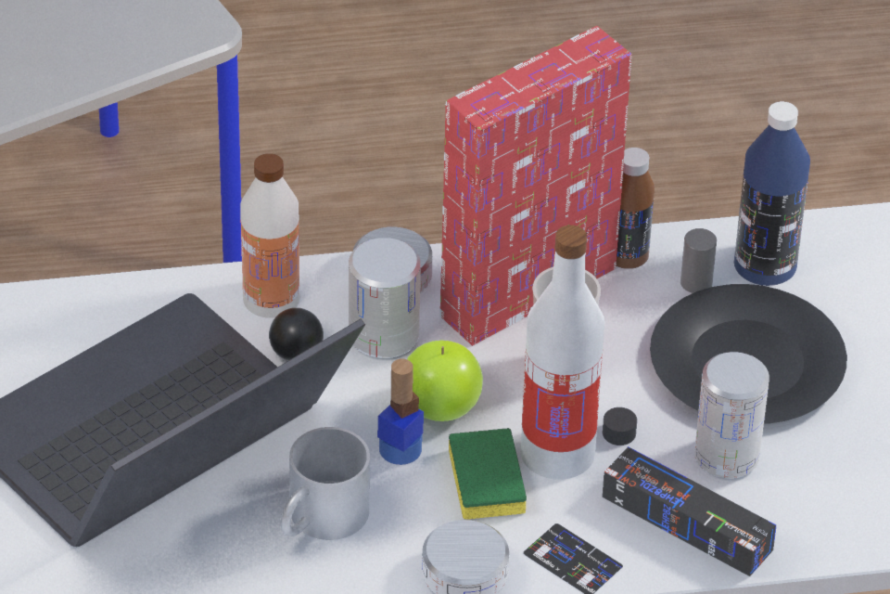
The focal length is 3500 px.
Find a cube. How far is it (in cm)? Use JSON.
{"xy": [400, 428], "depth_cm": 348.7}
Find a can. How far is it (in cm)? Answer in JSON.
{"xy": [464, 559], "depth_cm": 339.4}
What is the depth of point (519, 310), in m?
3.668
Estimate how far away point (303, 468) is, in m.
3.477
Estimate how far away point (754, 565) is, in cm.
342.6
